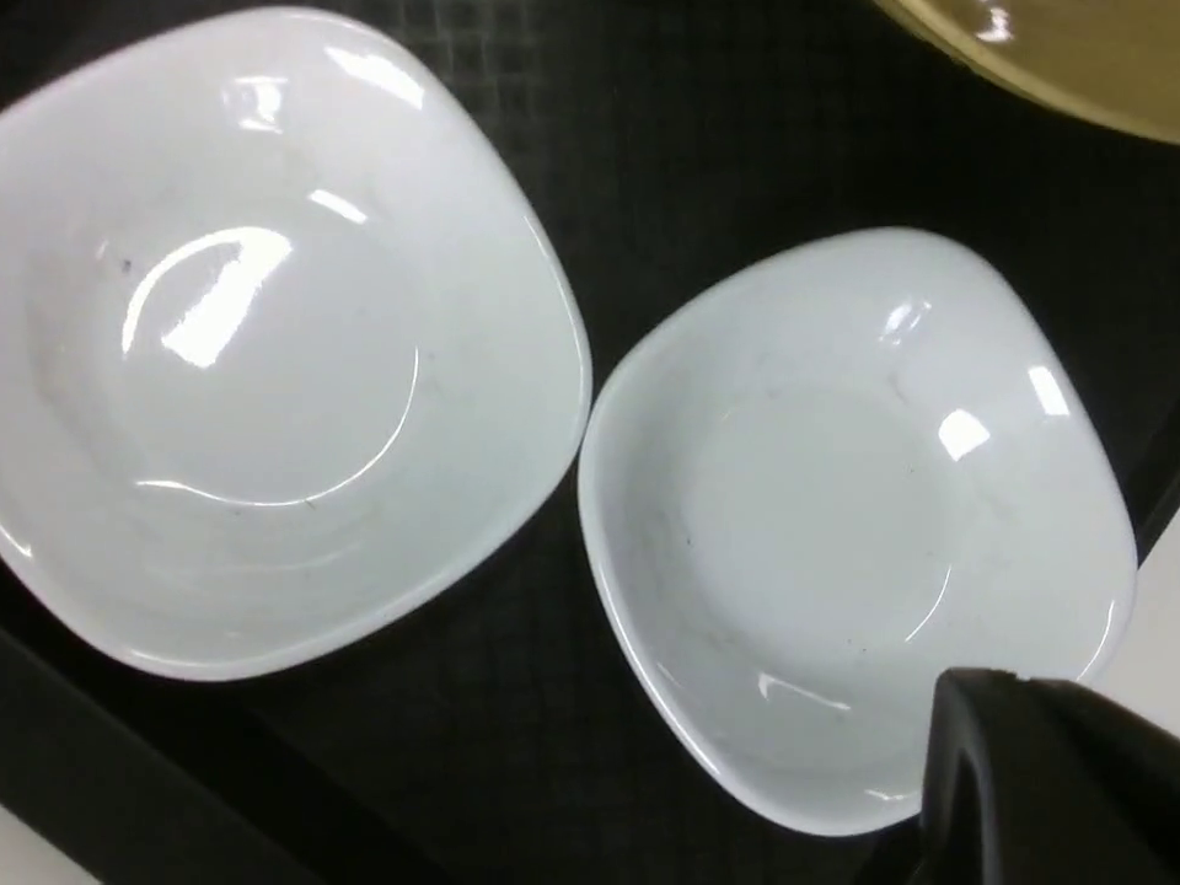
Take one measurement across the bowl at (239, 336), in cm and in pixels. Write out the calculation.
True size ~ 12.7 cm
Edge pixels: (82, 69), (396, 618)
Size in the image = sqrt((396 - 82)**2 + (618 - 69)**2) = 632 px
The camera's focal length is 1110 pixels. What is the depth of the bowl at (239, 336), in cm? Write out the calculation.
Distance = focal length * true size / size in the image = 1110 * 12.7 / 632 = 22.3 cm
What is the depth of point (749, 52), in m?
0.28
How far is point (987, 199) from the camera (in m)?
0.30
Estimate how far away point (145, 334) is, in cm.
23.7
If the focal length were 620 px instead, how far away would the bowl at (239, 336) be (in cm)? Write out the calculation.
Distance = focal length * true size / size in the image = 620 * 12.7 / 632 = 12.5 cm
